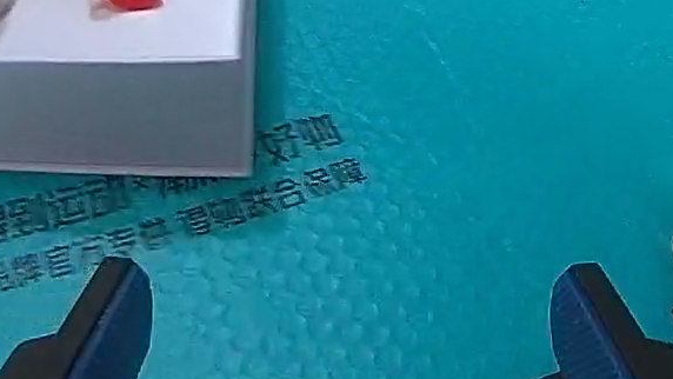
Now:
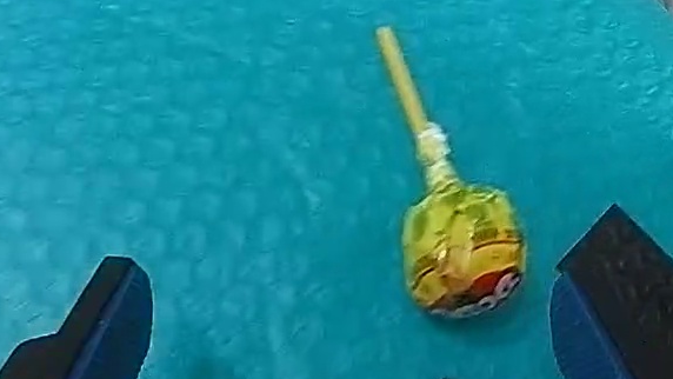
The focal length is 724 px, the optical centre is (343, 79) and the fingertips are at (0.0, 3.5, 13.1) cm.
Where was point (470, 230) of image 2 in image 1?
out of view
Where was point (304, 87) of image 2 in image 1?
[644, 119]
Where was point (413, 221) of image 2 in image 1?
out of view
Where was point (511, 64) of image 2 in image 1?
out of view
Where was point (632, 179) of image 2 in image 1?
out of view
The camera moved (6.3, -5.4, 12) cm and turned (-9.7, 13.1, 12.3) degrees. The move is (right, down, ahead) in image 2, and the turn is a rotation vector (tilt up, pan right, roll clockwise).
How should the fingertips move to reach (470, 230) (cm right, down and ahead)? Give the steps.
Same point in image 1: out of view, so can't triangulate
Depth ≈ 13.8 cm
Right of the camera = (x - centre x) × depth / focal length = (470 - 343) × 13.8 / 724 = 2.4 cm
Down from the camera = (y - centre y) × depth / focal length = (230 - 79) × 13.8 / 724 = 2.9 cm
Offset = (right, down, depth) - fingertips = (2.4, 2.9, 13.8) - (0.0, 3.5, 13.1) = (2.4, -0.6, 0.7) cm
Would the fingertips close on that exact spot? maybe
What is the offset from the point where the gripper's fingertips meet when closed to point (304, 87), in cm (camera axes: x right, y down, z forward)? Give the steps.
Same point in image 1: (644, 119)
Lens distortion: too large to triangulate
Depth ≈ 17.6 cm
Right of the camera = (x - centre x) × depth / focal length = (304 - 343) × 17.6 / 724 = -0.9 cm
Down from the camera = (y - centre y) × depth / focal length = (87 - 79) × 17.6 / 724 = 0.2 cm
Offset = (right, down, depth) - fingertips = (-0.9, 0.2, 17.6) - (0.0, 3.5, 13.1) = (-0.9, -3.3, 4.5) cm
Would the fingertips close on that exact spot? no
